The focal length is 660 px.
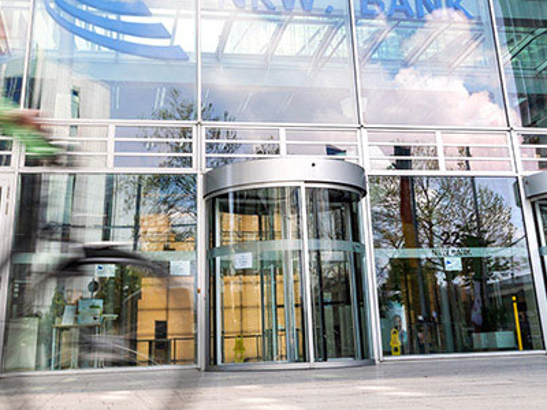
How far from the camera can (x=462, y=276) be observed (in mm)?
9457

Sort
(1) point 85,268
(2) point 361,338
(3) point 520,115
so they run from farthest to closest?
(3) point 520,115 → (2) point 361,338 → (1) point 85,268

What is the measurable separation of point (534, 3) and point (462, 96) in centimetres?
234

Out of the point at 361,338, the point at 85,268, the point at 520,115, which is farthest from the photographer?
the point at 520,115

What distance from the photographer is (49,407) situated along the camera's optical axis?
2.77 metres

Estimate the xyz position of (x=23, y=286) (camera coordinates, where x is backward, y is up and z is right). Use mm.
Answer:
(-2845, -363, -1117)

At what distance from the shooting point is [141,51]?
9226mm

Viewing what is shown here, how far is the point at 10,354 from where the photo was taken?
11.2 feet

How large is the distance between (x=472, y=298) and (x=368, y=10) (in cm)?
452

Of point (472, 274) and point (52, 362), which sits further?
point (472, 274)

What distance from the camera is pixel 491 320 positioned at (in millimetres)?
9516

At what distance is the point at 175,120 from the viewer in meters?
9.05

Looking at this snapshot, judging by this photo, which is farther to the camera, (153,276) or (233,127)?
(233,127)

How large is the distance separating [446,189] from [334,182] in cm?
215

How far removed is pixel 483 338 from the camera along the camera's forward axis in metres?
9.47

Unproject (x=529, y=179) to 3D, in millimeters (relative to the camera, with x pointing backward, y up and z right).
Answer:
(-10011, 410, 3586)

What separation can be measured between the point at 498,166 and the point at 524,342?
2.47 metres

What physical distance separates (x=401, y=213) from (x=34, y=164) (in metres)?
5.07

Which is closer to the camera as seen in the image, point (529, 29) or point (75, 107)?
point (75, 107)

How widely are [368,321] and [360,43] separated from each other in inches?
165

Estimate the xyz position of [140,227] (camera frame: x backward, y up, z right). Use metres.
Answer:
(-8.48, -0.29, -1.76)

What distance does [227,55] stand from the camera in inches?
377

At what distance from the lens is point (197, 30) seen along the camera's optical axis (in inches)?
375
